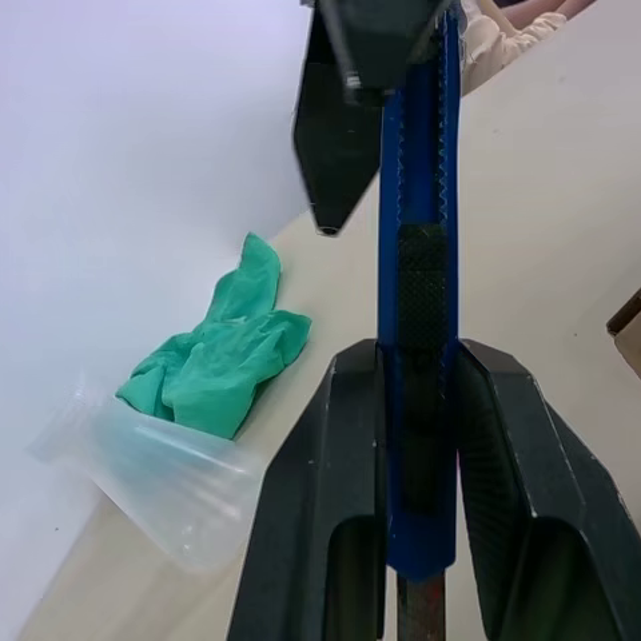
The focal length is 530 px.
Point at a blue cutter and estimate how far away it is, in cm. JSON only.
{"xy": [413, 174], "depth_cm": 9.1}
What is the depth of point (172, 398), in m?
0.472
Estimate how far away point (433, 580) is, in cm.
9.3
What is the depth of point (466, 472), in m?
0.082
